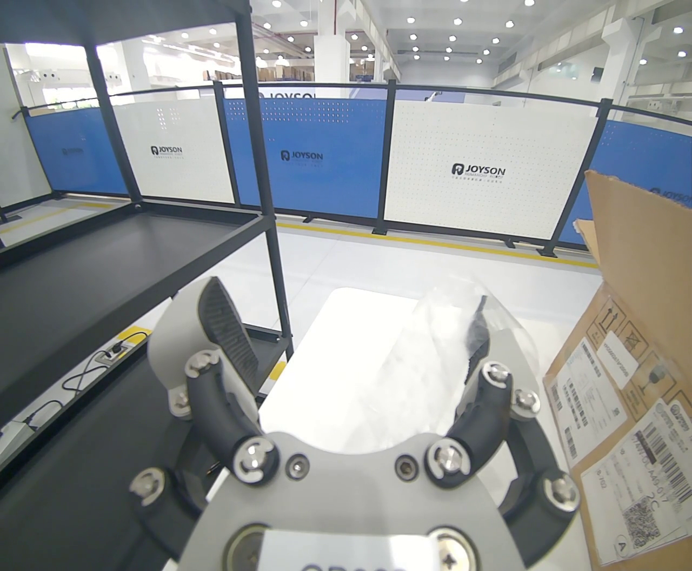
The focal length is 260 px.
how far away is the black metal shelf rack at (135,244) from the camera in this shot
1.5 ft
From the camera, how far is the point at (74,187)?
9.6 ft
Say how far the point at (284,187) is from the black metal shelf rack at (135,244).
7.1 ft
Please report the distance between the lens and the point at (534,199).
6.7 ft
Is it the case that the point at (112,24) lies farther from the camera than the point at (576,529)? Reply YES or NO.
YES
